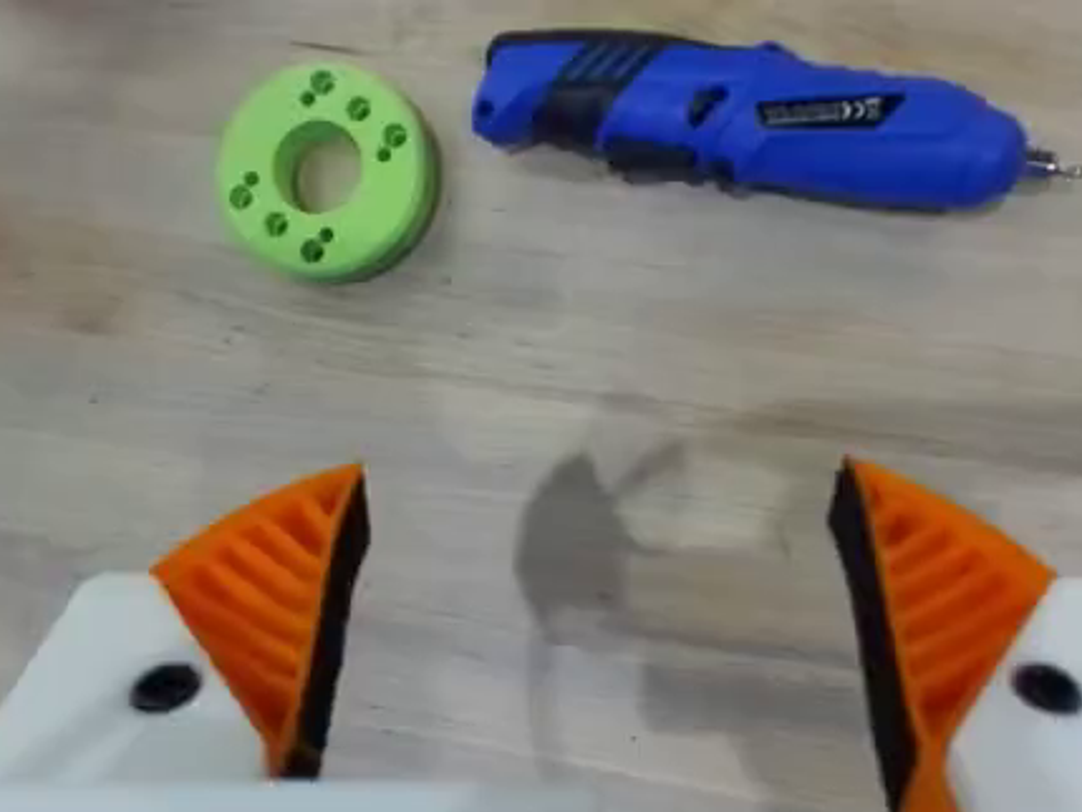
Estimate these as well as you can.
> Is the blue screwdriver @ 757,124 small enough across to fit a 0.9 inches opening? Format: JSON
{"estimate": false}
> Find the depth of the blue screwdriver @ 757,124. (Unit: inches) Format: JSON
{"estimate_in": 13.0}
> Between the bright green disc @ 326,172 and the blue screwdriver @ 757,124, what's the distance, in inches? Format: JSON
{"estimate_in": 7.2}
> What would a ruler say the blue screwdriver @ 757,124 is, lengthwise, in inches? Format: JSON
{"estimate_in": 8.6}
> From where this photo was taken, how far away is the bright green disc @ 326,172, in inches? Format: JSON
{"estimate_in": 15.4}
